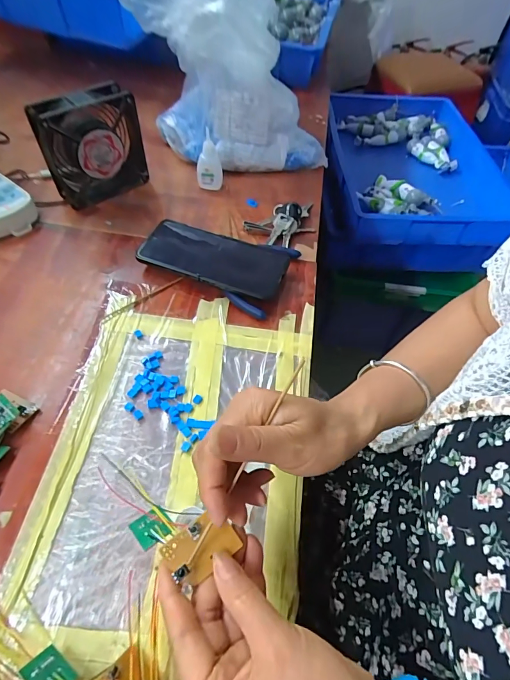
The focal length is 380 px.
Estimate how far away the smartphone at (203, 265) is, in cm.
46.1
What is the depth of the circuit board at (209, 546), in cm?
23.1
